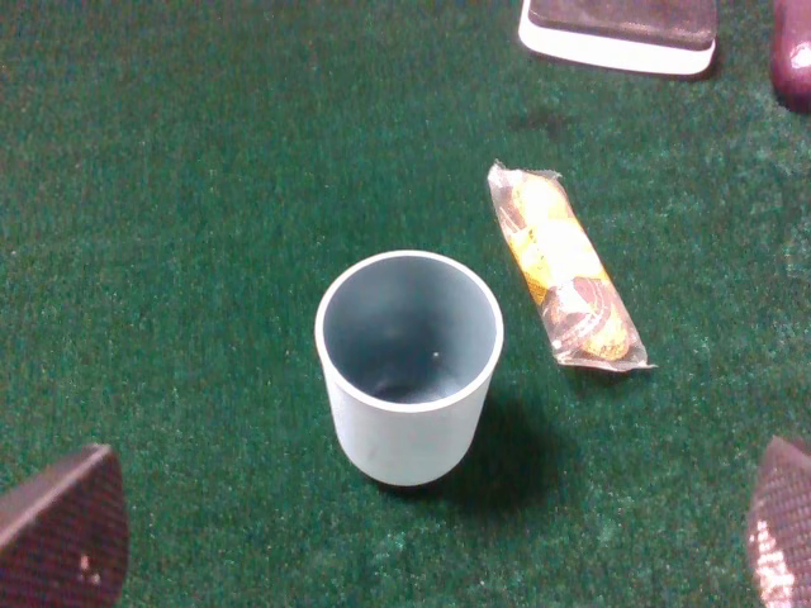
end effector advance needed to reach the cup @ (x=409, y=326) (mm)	221
